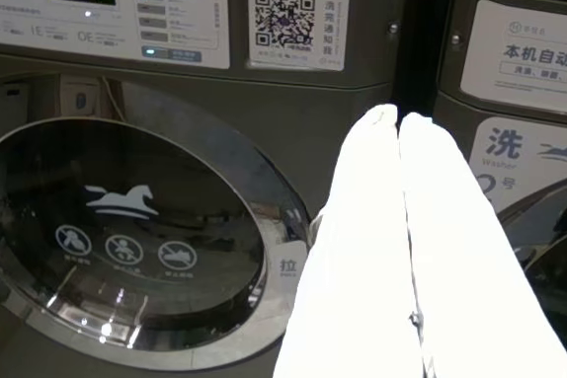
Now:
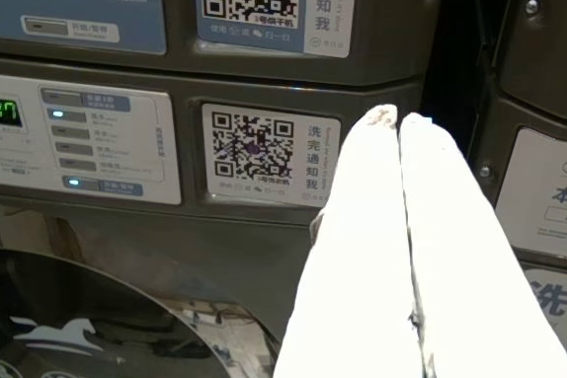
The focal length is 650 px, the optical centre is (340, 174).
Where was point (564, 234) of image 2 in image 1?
[514, 85]
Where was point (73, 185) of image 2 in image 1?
[149, 54]
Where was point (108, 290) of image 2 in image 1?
[166, 155]
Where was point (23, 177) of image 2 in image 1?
[112, 48]
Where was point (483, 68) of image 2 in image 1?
out of view
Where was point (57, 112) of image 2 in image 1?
out of view
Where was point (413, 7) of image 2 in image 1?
out of view
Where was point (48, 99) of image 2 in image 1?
out of view
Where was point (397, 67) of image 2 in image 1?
out of view
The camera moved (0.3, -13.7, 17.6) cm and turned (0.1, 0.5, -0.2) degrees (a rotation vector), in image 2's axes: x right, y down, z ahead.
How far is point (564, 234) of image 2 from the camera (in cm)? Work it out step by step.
In image 1: (514, 85)
Lens distortion: small
Corrected for the turn = (514, 85) rotated by (-0.1, -0.5, 0.2) degrees = (508, 87)
Shift in y = 87 - 234 = -147 px
Pixels from centre = 87 - 174 = -87 px
Depth = (focal length * move down - pixels from centre * move ahead) / shift = (650 * (-13.7) - (-87) * 17.6) / (-147) = (-8905 - (-1531.2)) / (-147) = -7373.8 / (-147) = 50.2 cm
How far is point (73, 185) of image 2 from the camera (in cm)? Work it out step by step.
In image 1: (149, 54)
Lens distortion: small
Corrected for the turn = (149, 54) rotated by (-0.1, -0.5, 0.2) degrees = (143, 54)
Shift in y = 54 - 185 = -131 px
Pixels from centre = 54 - 174 = -120 px
Depth = (focal length * move down - pixels from centre * move ahead) / shift = (650 * (-13.7) - (-120) * 17.6) / (-131) = (-8905 - (-2112)) / (-131) = -6793 / (-131) = 51.9 cm
